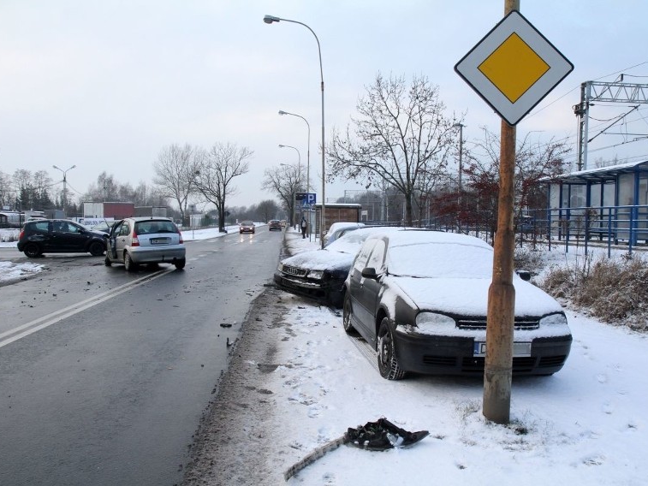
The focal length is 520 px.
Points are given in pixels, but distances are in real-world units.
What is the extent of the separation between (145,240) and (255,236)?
3909 cm

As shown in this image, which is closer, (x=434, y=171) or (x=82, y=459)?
(x=82, y=459)

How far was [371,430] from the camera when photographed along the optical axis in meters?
3.84

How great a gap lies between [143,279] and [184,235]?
3999cm

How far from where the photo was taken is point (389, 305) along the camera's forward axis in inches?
208

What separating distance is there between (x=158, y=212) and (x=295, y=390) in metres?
69.5

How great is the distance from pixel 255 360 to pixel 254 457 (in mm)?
2495

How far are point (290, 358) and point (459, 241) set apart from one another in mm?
2622

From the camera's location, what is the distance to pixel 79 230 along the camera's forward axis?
854 inches

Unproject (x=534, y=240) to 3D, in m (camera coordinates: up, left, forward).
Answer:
(0.06, -6.09, 15.31)

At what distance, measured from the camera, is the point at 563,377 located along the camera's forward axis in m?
5.30

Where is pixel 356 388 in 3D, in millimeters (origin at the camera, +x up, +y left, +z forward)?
(-1395, -309, 5013)

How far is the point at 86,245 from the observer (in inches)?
859

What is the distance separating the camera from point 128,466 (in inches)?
137

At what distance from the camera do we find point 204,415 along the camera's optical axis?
4441 mm

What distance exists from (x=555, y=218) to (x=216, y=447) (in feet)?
59.8

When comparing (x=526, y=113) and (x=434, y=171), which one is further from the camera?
(x=434, y=171)

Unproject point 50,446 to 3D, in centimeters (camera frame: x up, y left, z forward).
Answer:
(-148, 199, 376)

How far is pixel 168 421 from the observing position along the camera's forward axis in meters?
4.30

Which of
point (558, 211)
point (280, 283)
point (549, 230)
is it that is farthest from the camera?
point (558, 211)

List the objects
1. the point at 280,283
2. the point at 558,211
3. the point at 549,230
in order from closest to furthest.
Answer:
the point at 280,283 → the point at 549,230 → the point at 558,211

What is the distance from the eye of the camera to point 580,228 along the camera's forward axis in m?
14.3

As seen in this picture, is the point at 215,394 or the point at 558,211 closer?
the point at 215,394
